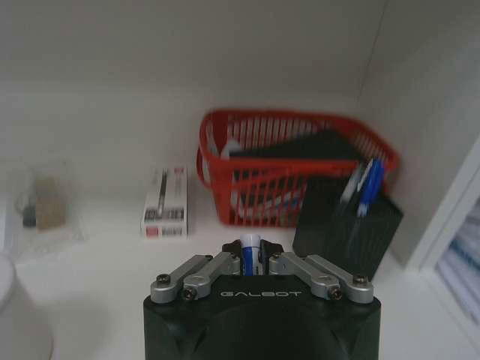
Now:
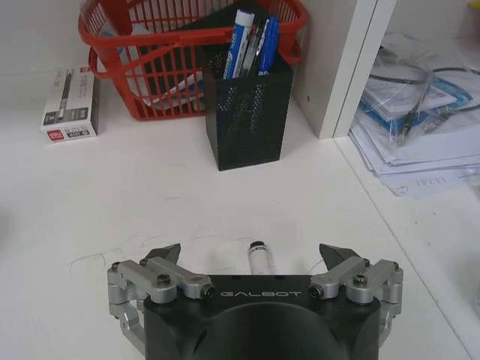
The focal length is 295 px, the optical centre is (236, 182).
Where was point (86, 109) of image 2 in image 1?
[182, 210]
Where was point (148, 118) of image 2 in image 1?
[235, 225]
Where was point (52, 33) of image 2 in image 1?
[158, 138]
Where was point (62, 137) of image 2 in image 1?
[157, 234]
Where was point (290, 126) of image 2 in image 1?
hidden
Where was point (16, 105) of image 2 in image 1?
[115, 194]
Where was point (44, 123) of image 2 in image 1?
[145, 219]
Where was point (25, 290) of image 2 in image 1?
out of view
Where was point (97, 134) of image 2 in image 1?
[188, 234]
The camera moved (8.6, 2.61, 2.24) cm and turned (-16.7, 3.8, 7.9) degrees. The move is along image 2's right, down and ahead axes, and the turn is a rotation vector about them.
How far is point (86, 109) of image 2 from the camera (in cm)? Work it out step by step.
Match in image 1: (182, 210)
Lens distortion: small
With the camera's turn undone = (182, 210) rotated by (16.7, -3.8, -7.9) degrees = (159, 132)
Parallax in x = 159 − 86 = 73 px
Pixels from centre = 159 − 236 = -77 px
Depth = (focal length × move right − pixels from centre × move ahead) / parallax = (295 × 8.6 − (-77) × 2.24) / 73 = (2537 − (-172.48)) / 73 = 2709.48 / 73 = 37.1 cm
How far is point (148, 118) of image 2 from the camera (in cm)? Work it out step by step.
Match in image 1: (235, 225)
Lens distortion: small
With the camera's turn undone = (235, 225) rotated by (16.7, -3.8, -7.9) degrees = (215, 140)
Parallax in x = 215 − 148 = 67 px
Pixels from centre = 215 − 236 = -21 px
Depth = (focal length × move right − pixels from centre × move ahead) / parallax = (295 × 8.6 − (-21) × 2.24) / 67 = (2537 − (-47.04)) / 67 = 2584.04 / 67 = 38.6 cm
